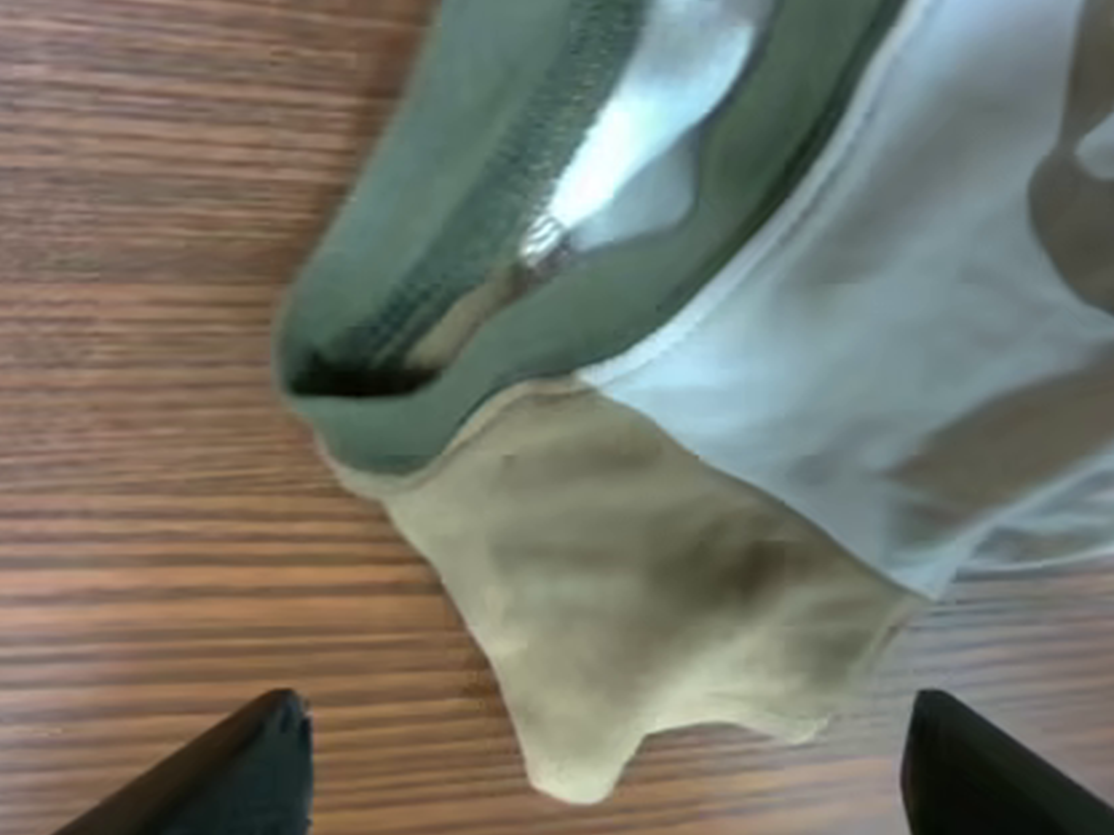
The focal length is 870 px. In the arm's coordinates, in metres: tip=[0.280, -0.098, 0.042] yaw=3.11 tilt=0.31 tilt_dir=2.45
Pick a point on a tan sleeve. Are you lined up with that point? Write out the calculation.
Tan sleeve: at (662, 600)
Going straight down, the gripper lands at: (524, 434)
Offset right in the image ≈ 0.024 m
Offset up in the image ≈ -0.045 m
Image right, in the arm's axes = (cos(yaw), sin(yaw)) = (cos(3.11), sin(3.11)) = (-1.000, 0.032)
Image up, in the arm's axes = (-sin(yaw), cos(yaw)) = (-0.032, -1.000)
Move = offset right × image right + offset up × image up = 0.024 × (-1.000, 0.032) + (-0.045) × (-0.032, -1.000) = (-0.023, 0.046) m
Target = tip + move = (0.280, -0.098) + (-0.023, 0.046) = (0.257, -0.052) m
Distance to move = √((-0.023)² + 0.046²) = 0.051 m
Lined up (within 0.02 m)? 0.051 ≥ 0.02, so no
